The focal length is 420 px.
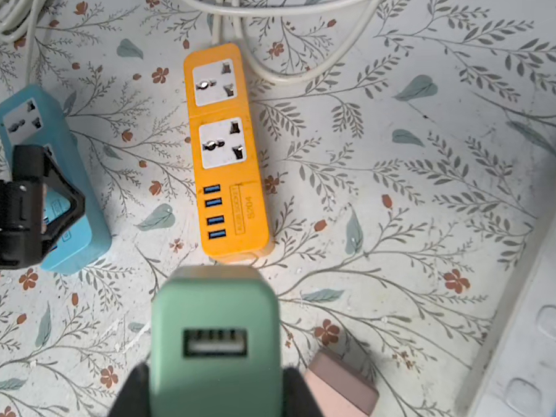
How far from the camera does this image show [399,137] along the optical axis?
32.5 cm

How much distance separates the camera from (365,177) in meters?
0.322

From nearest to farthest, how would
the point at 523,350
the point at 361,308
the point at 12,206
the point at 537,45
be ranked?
1. the point at 12,206
2. the point at 523,350
3. the point at 361,308
4. the point at 537,45

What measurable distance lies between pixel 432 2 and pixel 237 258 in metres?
0.250

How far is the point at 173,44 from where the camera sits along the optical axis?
365 mm

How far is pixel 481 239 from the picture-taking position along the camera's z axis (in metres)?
0.305

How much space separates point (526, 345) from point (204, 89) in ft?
0.839

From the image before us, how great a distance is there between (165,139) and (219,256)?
0.115 metres

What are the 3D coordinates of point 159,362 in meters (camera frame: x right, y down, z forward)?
(-0.023, 0.027, 0.082)

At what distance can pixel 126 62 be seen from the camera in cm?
36.7

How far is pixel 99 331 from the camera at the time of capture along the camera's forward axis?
1.046ft

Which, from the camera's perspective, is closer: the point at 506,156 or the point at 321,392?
the point at 321,392

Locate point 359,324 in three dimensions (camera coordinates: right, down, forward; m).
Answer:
(0.052, 0.071, 0.302)

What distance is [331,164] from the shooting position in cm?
32.6

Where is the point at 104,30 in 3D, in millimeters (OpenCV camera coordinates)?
(-173, -167, 378)

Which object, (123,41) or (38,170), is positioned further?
(123,41)

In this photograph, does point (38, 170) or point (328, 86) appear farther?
point (328, 86)

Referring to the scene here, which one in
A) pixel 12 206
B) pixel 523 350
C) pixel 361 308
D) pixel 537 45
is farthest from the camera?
pixel 537 45

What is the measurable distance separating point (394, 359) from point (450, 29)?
0.237m

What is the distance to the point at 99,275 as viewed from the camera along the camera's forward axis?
327mm

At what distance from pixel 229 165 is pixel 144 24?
0.590 ft

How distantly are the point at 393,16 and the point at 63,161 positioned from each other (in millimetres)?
295

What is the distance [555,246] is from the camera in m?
0.272
